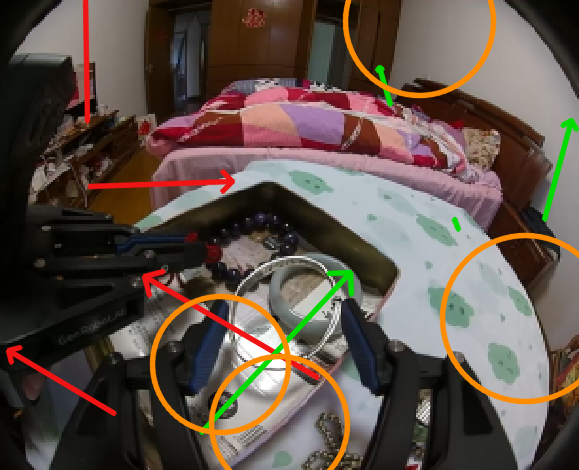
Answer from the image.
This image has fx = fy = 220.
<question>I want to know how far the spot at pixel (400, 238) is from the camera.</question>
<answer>9.2 inches</answer>
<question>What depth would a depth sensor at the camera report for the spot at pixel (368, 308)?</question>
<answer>6.3 inches</answer>
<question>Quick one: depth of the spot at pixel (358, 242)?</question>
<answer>6.6 inches</answer>
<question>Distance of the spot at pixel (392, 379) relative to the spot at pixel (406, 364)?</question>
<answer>0.3 inches</answer>
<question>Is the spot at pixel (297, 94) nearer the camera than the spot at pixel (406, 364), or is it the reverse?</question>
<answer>the spot at pixel (406, 364)</answer>
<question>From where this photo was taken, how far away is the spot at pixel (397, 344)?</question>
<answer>2.9 inches</answer>
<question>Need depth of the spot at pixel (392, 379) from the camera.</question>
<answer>2.4 inches</answer>
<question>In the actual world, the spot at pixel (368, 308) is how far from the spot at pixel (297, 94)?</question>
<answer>41.8 inches</answer>
